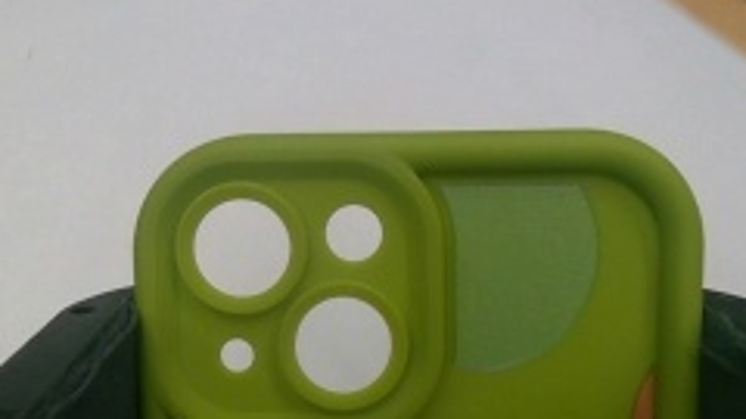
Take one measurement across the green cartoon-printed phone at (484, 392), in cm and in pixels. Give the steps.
True span: about 6.9 cm
Edges: (144, 392), (694, 392)
Apparent span = 694 - 144 = 550 px
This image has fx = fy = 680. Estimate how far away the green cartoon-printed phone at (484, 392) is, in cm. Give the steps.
Distance = focal length * true span / apparent span = 680 * 6.9 / 550 = 8.5 cm
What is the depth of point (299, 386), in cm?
8.5
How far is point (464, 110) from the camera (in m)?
0.29
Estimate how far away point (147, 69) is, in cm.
27.0
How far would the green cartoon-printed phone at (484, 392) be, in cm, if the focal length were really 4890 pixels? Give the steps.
Distance = focal length * true span / apparent span = 4890 * 6.9 / 550 = 61.3 cm
